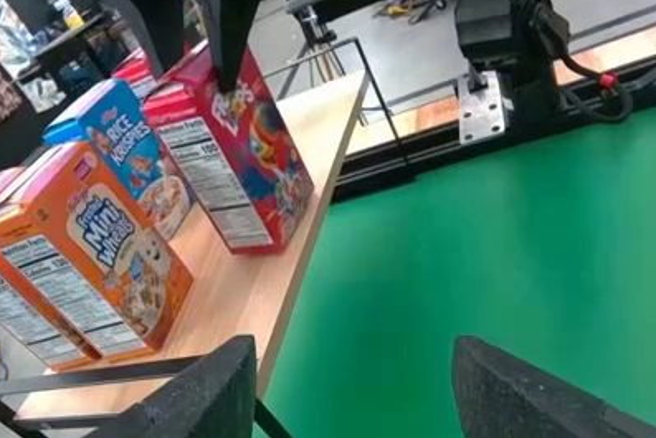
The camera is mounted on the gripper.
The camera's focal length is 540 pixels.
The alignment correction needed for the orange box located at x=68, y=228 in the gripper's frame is 14.3 cm to the left and 2.7 cm down.
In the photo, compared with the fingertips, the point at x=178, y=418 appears lower.
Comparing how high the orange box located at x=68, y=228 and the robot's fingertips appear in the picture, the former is higher.
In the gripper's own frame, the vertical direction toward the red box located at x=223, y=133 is up.
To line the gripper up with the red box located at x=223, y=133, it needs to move 6.0 cm to the left.
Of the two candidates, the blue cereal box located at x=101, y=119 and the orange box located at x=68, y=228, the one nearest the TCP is the orange box.
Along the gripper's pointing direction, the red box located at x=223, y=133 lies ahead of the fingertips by 22.5 cm.
